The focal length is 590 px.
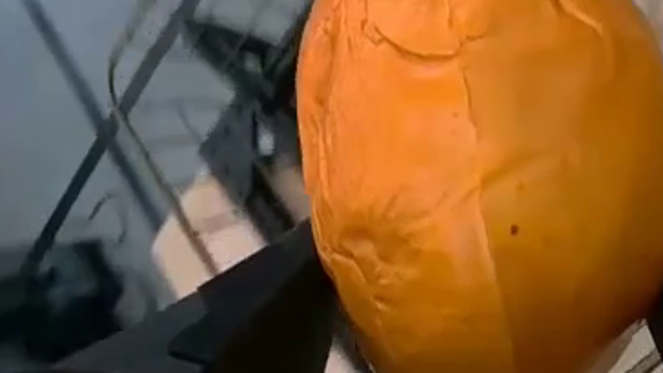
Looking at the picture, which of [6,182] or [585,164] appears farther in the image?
[6,182]

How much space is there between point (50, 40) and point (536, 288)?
8.225 ft

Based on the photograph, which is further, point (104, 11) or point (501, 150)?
point (104, 11)

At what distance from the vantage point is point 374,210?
76 millimetres

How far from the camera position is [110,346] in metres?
0.069

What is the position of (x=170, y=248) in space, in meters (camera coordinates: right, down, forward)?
(-0.125, 0.048, 0.500)

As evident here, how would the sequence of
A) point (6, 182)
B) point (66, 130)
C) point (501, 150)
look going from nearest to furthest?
point (501, 150) → point (66, 130) → point (6, 182)

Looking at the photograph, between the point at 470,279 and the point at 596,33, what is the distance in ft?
0.115

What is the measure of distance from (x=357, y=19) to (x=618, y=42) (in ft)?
0.114

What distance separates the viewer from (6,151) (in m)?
2.478

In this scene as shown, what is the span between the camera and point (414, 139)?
7.3 centimetres

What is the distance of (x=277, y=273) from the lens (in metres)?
0.084

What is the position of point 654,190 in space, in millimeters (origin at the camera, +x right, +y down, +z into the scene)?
(42, 1, 72)

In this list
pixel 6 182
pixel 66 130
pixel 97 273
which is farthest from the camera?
pixel 6 182

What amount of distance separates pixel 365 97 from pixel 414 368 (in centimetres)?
3.7

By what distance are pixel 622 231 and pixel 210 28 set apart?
1.301 ft

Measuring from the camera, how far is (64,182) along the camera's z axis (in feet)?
7.309

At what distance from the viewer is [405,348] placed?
80 millimetres

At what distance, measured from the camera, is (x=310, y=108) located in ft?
0.286

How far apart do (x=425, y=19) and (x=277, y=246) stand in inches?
1.67

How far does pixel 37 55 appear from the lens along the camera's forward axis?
2.345 metres

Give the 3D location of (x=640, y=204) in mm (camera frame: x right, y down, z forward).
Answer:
(40, 3, 71)
